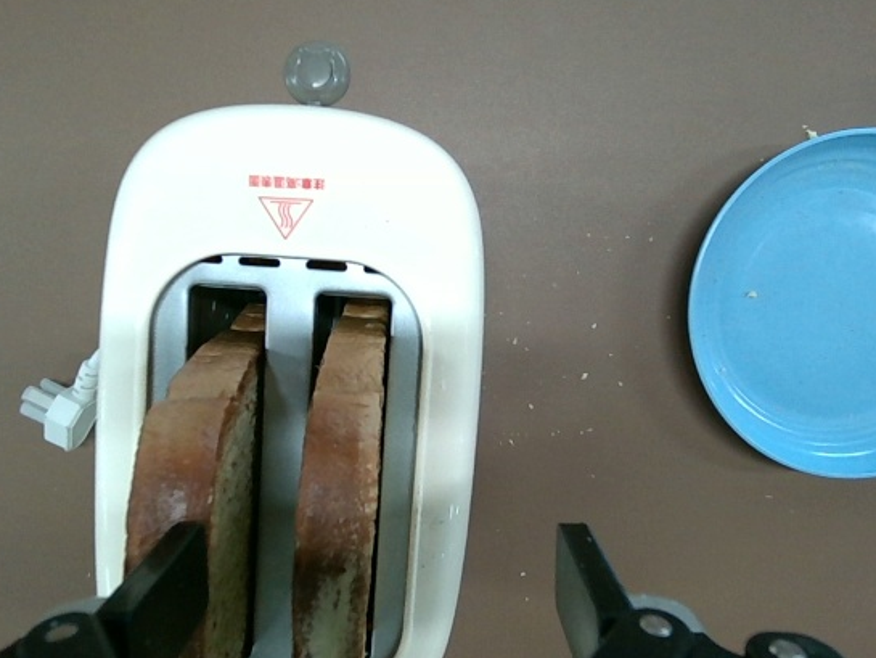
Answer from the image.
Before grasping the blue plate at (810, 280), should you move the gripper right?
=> yes
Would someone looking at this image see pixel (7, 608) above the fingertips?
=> no
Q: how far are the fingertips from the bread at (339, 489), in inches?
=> 1.2 in
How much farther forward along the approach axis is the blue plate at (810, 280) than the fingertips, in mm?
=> 207 mm
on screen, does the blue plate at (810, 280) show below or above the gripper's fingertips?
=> above
